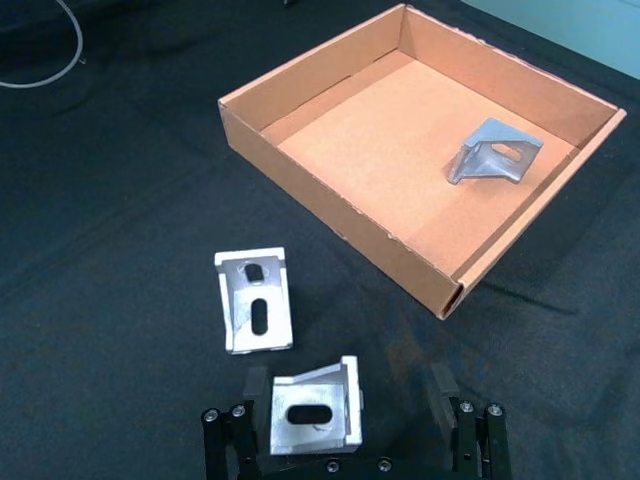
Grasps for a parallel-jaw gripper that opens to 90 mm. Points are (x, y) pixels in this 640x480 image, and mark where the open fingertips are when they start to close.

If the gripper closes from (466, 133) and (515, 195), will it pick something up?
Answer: Yes

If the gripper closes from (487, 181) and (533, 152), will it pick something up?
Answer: No

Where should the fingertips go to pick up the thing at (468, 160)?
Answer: [[424, 175], [539, 159]]

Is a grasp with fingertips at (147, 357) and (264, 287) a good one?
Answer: No

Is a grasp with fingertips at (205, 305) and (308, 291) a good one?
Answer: Yes

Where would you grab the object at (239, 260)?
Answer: [[205, 311], [309, 300]]

